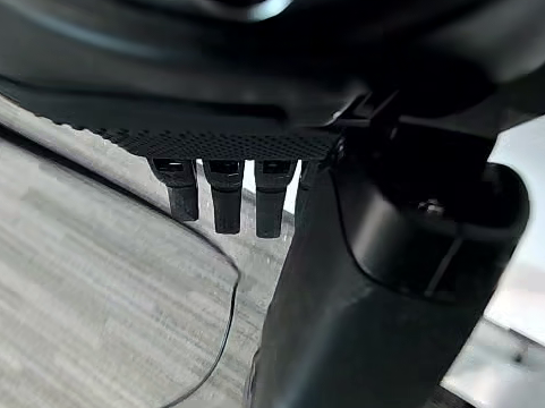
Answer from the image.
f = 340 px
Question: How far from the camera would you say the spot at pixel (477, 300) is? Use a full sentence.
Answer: Along the camera's viewing axis, the spot at pixel (477, 300) is 5.5cm out.

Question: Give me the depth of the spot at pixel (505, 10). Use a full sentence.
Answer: The camera sees the spot at pixel (505, 10) at a depth of 4.9cm.

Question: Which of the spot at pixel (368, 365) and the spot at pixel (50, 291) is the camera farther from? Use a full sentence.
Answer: Between the spot at pixel (368, 365) and the spot at pixel (50, 291), the more distant from the lens is the spot at pixel (50, 291).

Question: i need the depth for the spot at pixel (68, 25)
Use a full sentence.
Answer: The spot at pixel (68, 25) appears at a camera distance of 4.6cm.

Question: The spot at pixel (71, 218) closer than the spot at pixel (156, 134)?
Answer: no

